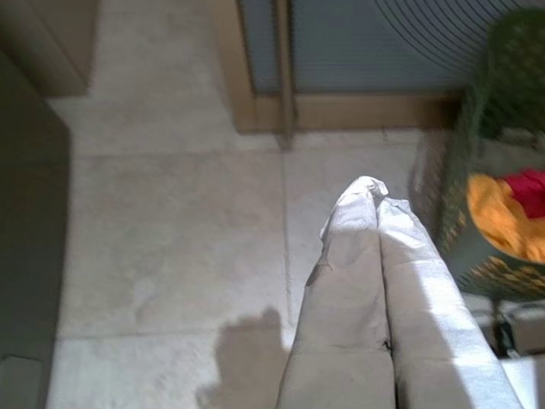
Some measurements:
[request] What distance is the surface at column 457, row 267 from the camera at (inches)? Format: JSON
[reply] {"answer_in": 28.1}
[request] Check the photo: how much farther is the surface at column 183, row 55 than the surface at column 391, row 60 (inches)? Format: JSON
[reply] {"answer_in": 12.0}
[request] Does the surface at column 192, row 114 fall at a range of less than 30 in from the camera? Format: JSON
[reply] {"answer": false}
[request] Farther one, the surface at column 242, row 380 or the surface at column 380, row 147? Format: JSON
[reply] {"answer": "surface at column 380, row 147"}
